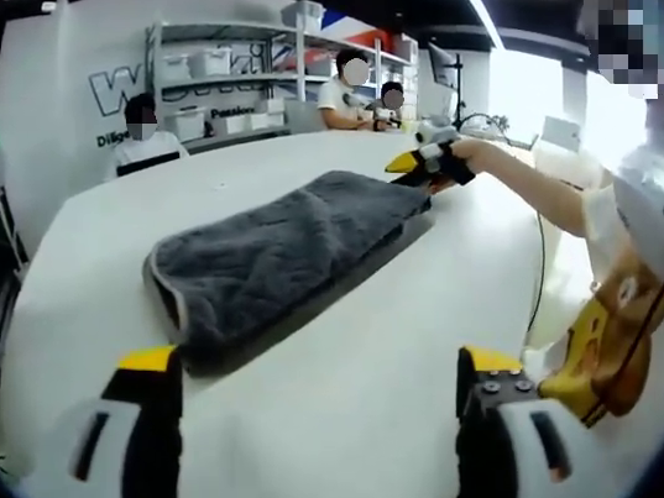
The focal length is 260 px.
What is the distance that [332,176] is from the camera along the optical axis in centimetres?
42.2

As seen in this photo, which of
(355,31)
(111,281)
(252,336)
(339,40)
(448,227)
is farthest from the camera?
(355,31)

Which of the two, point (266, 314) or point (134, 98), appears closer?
point (266, 314)

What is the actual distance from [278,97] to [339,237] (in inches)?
120.70

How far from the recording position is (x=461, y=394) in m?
0.09

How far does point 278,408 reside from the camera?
0.14 meters

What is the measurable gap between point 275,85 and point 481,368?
323.2 cm

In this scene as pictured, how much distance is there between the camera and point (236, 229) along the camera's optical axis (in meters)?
0.28

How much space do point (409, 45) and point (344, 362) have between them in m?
5.61

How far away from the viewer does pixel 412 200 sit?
1.100 feet

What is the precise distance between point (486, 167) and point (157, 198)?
678mm

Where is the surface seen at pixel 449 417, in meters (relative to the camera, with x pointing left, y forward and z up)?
(-0.074, 0.128, -0.109)

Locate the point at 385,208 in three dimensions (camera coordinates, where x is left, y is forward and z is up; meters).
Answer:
(-0.064, 0.309, 0.049)

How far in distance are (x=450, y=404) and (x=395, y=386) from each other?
41 mm

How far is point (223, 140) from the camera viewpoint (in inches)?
80.40

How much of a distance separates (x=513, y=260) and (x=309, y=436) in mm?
302

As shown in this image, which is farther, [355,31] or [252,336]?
[355,31]

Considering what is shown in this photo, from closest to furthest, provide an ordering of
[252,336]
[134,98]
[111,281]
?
1. [252,336]
2. [111,281]
3. [134,98]

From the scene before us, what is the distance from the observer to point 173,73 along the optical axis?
1543 mm

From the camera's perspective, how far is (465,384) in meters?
0.09

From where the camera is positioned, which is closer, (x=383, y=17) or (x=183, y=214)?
(x=183, y=214)

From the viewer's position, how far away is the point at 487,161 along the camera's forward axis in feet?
1.22

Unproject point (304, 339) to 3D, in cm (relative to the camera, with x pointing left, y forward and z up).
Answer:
(2.1, 19.2, -7.0)
